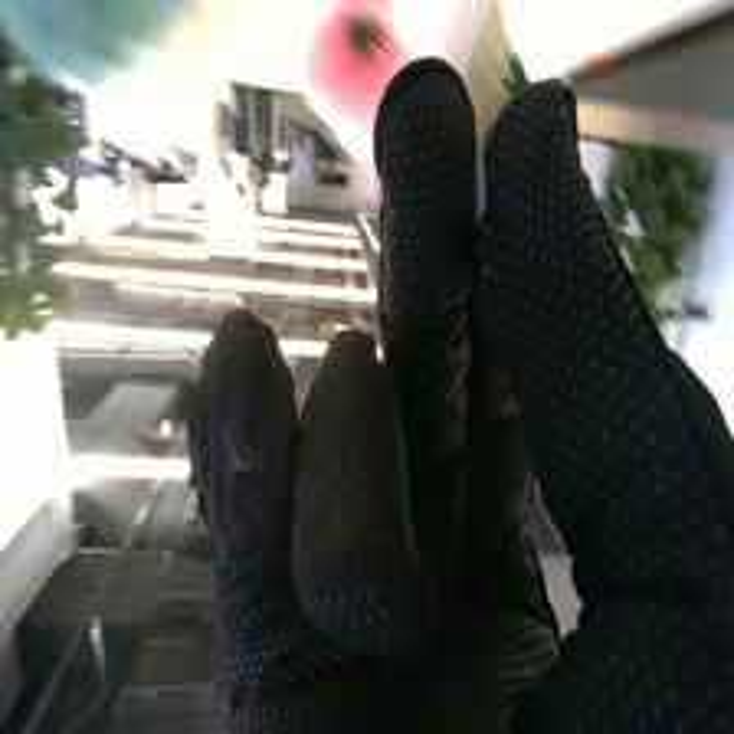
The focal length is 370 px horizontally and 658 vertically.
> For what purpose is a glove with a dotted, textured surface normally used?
It is normally used to cover the hand and improve its grip.
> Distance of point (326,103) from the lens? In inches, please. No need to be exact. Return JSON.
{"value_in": 6}
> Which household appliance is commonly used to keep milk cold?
A refrigerator
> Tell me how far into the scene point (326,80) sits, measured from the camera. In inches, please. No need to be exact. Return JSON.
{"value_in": 6}
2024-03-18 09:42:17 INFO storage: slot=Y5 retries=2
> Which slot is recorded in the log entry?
Y5
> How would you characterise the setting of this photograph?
A brightly lit area with green foliage
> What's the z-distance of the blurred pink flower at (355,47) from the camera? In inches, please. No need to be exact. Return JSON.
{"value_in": 6}
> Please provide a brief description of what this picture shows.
Black, dotted, glove-like fingers fill the foreground, with a blurred pink object, green foliage and a brightly lit background behind them.
